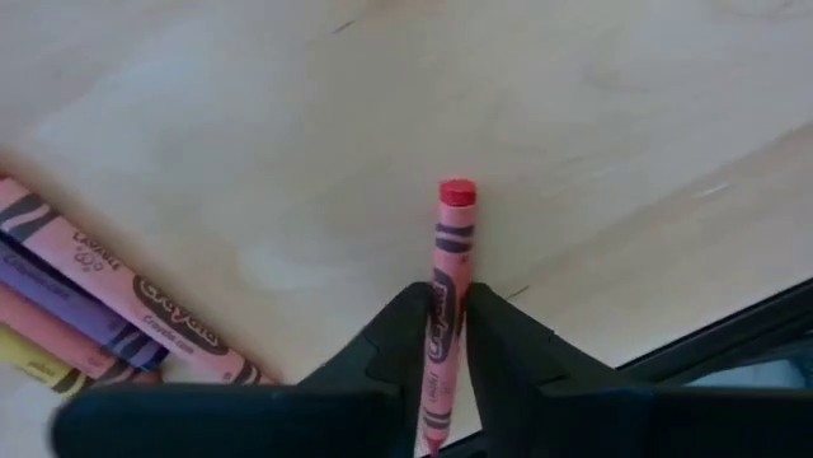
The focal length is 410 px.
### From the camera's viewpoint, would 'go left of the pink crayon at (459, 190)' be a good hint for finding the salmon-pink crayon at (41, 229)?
Yes

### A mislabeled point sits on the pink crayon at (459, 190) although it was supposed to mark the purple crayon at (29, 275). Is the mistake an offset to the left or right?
Right

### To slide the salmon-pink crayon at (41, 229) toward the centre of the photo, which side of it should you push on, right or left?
Left

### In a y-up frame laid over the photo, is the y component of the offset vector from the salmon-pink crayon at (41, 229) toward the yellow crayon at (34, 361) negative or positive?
Negative

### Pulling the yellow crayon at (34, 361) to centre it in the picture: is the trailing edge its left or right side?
Left

